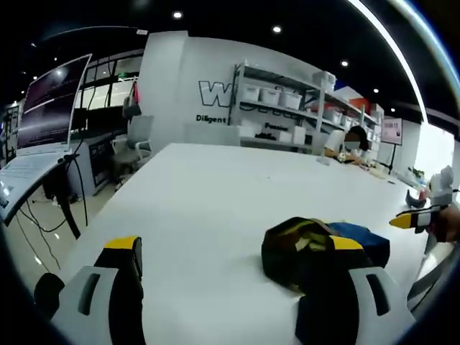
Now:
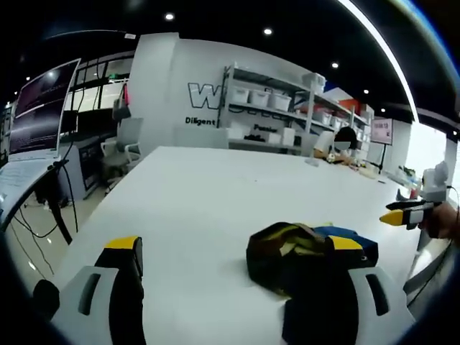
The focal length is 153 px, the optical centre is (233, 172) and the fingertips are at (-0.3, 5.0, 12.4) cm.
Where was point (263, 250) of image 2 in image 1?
[280, 245]
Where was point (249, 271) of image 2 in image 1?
[264, 267]
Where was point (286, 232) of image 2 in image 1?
[302, 227]
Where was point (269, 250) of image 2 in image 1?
[286, 245]
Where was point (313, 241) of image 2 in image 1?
[327, 237]
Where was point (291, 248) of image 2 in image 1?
[306, 243]
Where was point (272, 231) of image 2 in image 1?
[288, 225]
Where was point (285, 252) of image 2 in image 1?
[300, 248]
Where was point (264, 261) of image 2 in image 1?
[280, 257]
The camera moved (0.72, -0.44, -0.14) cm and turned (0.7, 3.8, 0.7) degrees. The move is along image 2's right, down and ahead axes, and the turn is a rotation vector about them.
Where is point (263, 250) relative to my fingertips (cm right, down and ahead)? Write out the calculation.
In image 1: (280, 245)
Lens distortion: too large to triangulate
Estimated depth ≈ 19.0 cm
Right of the camera ≈ 4.2 cm
Down from the camera ≈ 11.0 cm
Offset = (right, down, depth) − fingertips = (4.2, 11.0, 19.0) − (-0.3, 5.0, 12.4) = (4.5, 6.0, 6.6) cm
Between the fingers? no
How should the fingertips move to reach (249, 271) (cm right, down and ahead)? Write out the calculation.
In image 1: (264, 267)
Lens distortion: too large to triangulate
Estimated depth ≈ 19.0 cm
Right of the camera ≈ 2.4 cm
Down from the camera ≈ 14.7 cm
Offset = (right, down, depth) − fingertips = (2.4, 14.7, 19.0) − (-0.3, 5.0, 12.4) = (2.7, 9.7, 6.6) cm
Between the fingers? no
